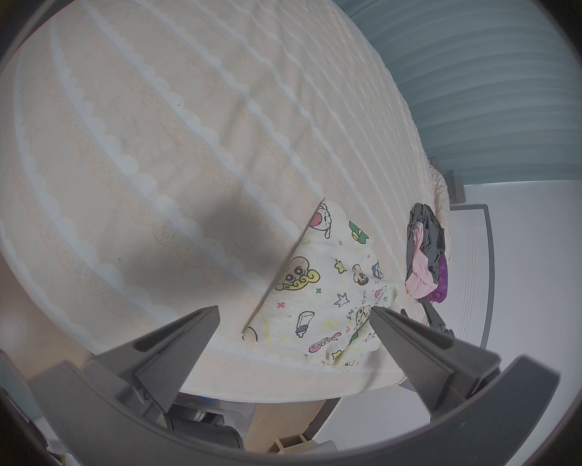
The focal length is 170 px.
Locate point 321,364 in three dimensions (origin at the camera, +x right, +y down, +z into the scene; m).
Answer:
(0.052, 0.230, 0.240)

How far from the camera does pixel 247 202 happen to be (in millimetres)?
170

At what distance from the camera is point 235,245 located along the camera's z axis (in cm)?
16.2

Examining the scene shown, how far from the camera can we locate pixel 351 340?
0.721 ft

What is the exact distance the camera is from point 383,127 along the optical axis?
413 millimetres

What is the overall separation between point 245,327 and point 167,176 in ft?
0.56

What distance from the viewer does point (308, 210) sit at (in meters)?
0.22

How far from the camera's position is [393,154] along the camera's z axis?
442 millimetres

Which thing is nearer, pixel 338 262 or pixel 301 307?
pixel 301 307

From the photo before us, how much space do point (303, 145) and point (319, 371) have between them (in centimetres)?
37.0

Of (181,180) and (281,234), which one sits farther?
(281,234)

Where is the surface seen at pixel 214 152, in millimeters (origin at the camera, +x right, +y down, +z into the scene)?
(-78, -80, 147)

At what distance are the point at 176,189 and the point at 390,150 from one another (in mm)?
551

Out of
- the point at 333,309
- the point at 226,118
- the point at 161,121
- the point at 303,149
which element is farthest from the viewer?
the point at 303,149

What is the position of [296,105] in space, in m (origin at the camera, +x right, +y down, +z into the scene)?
(0.008, -0.192, 0.210)

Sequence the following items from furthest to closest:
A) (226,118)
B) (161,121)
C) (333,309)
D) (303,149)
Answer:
(303,149)
(333,309)
(226,118)
(161,121)

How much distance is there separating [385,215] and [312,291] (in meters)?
0.31

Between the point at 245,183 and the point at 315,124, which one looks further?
the point at 315,124

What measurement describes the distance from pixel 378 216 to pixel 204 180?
34.8 centimetres

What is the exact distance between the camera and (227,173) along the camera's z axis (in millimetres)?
157

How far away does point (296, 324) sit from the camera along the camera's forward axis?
0.557 feet

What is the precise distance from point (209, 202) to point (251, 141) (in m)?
0.09

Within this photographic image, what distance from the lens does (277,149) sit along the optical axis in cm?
19.3
